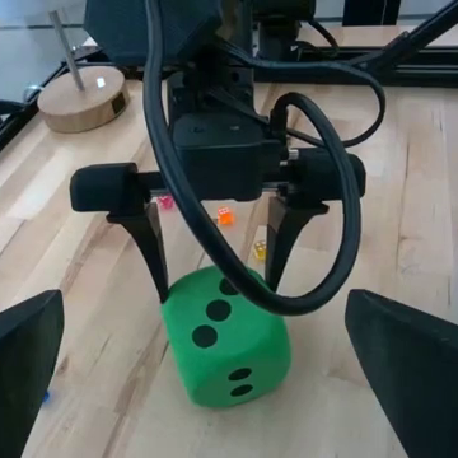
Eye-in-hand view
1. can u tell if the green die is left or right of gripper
Right, no doubt.
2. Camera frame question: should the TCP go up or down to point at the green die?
Down, in its own frame.
